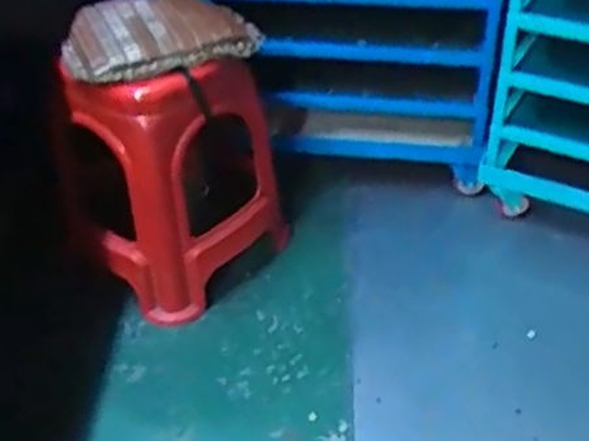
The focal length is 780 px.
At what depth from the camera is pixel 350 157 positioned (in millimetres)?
1837

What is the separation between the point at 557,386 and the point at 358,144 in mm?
752

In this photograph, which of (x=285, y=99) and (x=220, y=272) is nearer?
(x=220, y=272)

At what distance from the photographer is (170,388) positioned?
53.78 inches

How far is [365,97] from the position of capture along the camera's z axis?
5.976ft

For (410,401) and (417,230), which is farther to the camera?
(417,230)

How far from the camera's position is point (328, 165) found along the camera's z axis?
1.792 m

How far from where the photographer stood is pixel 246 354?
54.78 inches

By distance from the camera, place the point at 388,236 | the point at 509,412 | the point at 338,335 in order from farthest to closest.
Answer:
the point at 388,236 → the point at 338,335 → the point at 509,412

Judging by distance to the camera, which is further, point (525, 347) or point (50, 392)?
point (50, 392)

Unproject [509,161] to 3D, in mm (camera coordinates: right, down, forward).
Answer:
(446, -123, 1613)

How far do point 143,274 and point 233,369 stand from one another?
0.936 ft

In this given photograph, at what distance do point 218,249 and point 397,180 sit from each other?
0.525 metres

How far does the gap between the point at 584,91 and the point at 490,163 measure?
0.743 feet

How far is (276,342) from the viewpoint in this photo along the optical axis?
1414 millimetres

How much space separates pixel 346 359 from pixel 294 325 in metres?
0.122

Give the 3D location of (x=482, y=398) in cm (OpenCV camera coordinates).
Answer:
(32.1, 30.5, 133.3)

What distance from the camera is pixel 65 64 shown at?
1316 millimetres

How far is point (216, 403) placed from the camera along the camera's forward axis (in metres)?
1.335

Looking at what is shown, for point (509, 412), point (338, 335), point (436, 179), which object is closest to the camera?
point (509, 412)

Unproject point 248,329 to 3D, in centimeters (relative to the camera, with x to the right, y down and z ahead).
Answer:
(-8.4, 20.1, 144.8)

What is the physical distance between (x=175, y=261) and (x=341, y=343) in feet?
1.143

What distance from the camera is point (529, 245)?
160.5 centimetres
